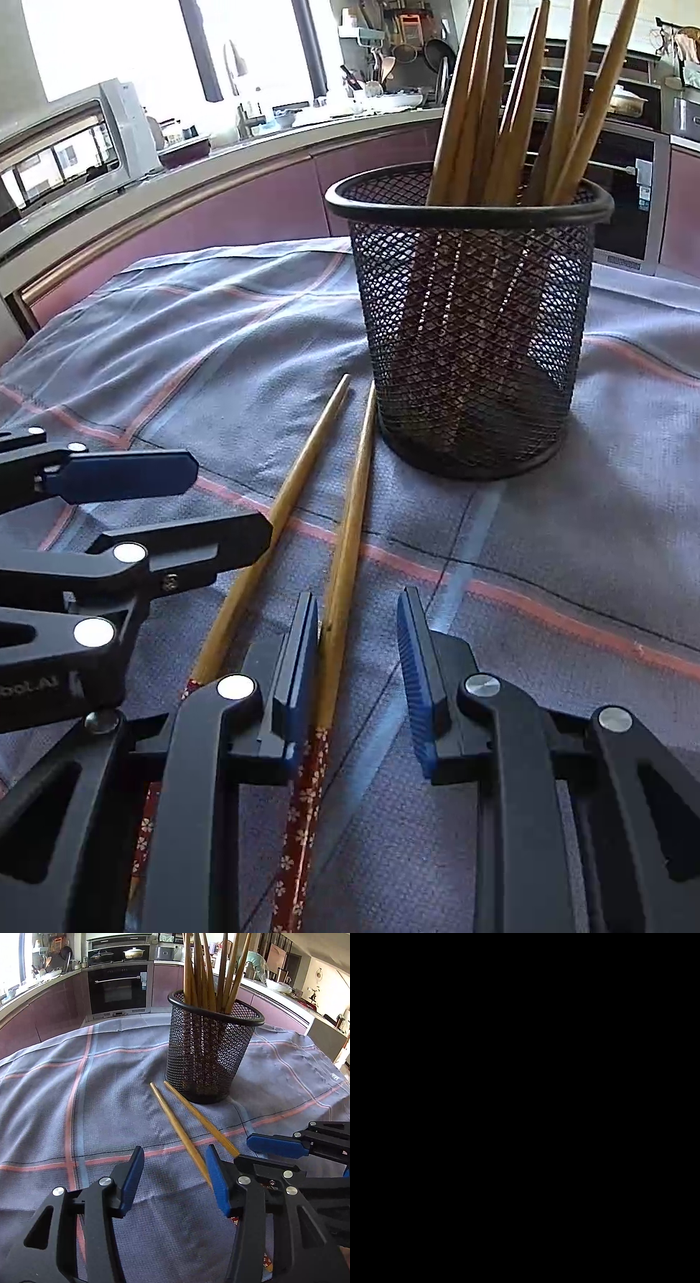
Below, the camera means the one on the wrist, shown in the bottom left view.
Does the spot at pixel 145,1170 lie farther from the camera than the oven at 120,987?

no

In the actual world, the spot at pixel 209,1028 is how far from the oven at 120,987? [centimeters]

It comes to 216.9 centimeters.

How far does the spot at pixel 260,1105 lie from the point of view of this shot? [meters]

About 0.176 meters from the camera.

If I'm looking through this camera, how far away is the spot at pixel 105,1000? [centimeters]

I'd estimate 166.0 centimeters.

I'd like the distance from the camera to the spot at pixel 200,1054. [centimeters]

It's about 13.1 centimeters away.

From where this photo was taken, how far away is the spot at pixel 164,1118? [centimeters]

15.3 centimeters from the camera.

